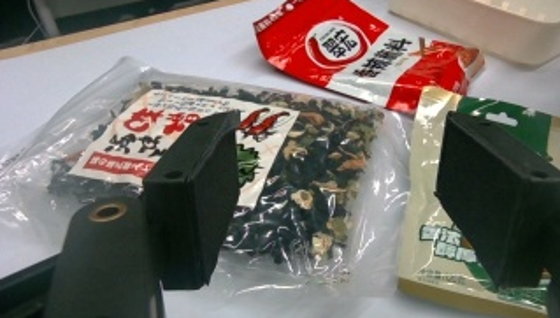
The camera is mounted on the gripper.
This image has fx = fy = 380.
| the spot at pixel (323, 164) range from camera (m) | 0.238 |
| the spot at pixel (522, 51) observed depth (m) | 0.370 |
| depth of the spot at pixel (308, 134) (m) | 0.256 |
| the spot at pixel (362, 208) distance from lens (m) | 0.221 |
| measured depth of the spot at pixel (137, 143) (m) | 0.253 |
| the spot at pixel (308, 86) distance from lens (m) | 0.353 |
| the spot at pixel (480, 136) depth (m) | 0.087 |
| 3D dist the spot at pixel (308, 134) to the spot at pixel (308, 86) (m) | 0.110 |
